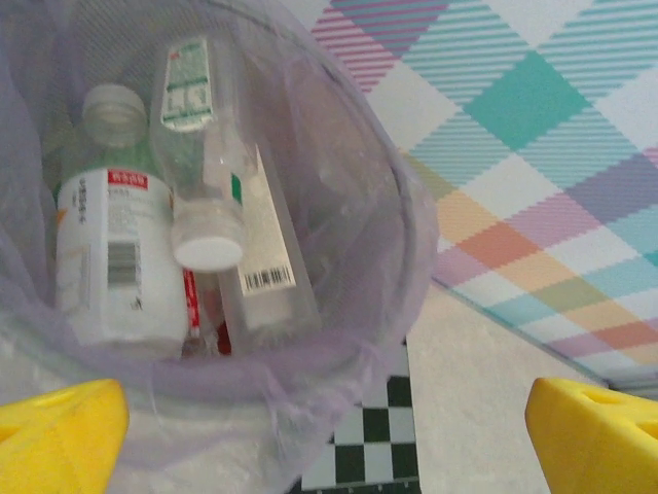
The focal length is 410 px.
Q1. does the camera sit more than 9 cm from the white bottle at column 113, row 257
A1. Yes.

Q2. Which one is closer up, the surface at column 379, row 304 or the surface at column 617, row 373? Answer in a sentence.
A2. Measured from the camera, the closer of the surface at column 379, row 304 and the surface at column 617, row 373 is the surface at column 379, row 304.

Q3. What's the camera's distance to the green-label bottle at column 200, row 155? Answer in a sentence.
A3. The green-label bottle at column 200, row 155 appears at a camera distance of 24.1 cm.

